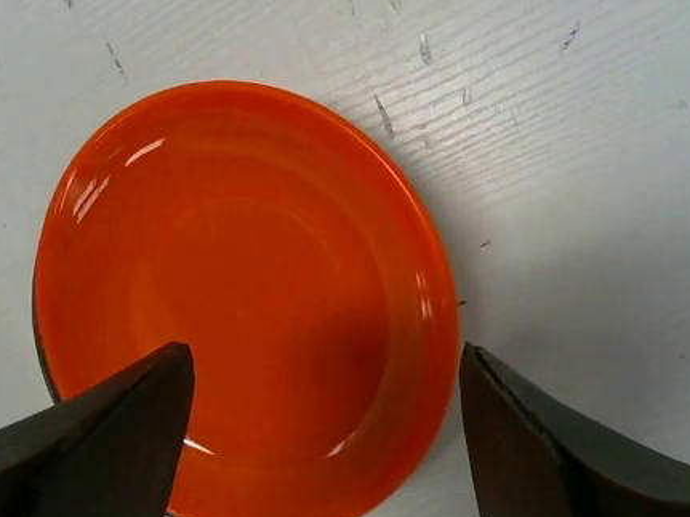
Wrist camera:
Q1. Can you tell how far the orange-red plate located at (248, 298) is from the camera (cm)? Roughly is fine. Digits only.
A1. 22

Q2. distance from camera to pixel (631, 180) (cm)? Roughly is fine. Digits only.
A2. 20

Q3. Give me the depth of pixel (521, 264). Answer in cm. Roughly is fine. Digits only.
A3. 21

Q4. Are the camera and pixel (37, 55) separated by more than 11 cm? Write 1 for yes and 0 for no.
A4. 1

